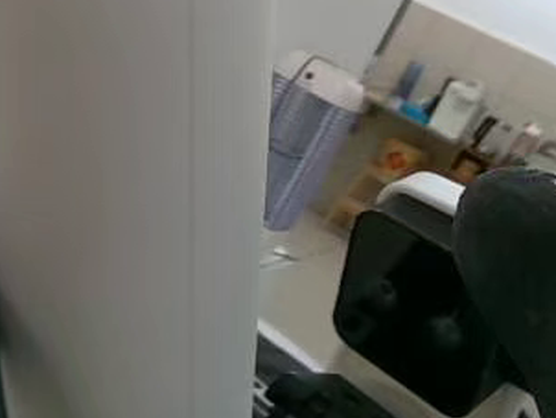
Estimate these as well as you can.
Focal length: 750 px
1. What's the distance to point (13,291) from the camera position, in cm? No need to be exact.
8 centimetres
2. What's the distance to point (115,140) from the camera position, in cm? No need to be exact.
7 centimetres
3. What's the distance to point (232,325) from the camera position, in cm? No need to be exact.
9 centimetres
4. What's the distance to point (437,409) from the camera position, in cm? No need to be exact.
19 centimetres
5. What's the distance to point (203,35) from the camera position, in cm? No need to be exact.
7 centimetres
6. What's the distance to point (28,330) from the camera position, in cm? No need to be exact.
8 centimetres
